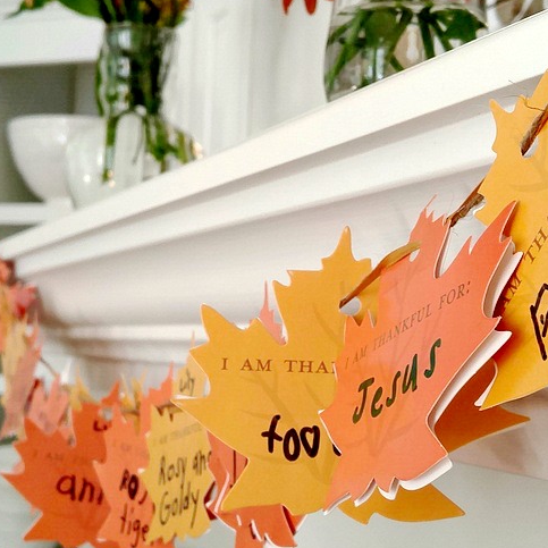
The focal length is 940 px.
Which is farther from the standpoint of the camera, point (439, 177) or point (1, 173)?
point (1, 173)

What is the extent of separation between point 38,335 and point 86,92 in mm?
1115

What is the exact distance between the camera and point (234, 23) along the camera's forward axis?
49.3 inches

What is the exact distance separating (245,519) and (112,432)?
22cm

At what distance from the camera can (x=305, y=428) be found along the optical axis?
1.11ft

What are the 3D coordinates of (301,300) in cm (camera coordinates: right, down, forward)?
(1, 1, 35)

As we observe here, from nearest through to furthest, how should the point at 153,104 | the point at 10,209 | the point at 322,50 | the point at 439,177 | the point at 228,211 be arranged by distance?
the point at 439,177 → the point at 228,211 → the point at 322,50 → the point at 153,104 → the point at 10,209

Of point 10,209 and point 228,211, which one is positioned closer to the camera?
point 228,211

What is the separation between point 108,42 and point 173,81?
11cm

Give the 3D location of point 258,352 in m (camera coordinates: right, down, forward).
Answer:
(-0.01, 0.03, 0.35)

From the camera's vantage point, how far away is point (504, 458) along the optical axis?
36 cm

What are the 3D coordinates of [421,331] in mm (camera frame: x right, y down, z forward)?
(42, 17, 269)

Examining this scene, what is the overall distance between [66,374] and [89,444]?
45 cm

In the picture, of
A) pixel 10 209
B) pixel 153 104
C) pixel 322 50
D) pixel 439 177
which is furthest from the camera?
pixel 10 209

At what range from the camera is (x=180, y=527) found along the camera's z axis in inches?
19.2

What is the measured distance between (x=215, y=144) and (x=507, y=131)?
1.07 meters

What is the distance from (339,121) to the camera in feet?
1.22

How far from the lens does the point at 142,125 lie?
112cm

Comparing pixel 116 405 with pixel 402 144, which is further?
pixel 116 405

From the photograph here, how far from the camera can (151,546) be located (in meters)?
0.55

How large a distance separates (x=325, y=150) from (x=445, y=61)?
91 mm

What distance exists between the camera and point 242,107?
46.8 inches

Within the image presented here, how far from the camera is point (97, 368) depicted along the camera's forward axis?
1.07 meters
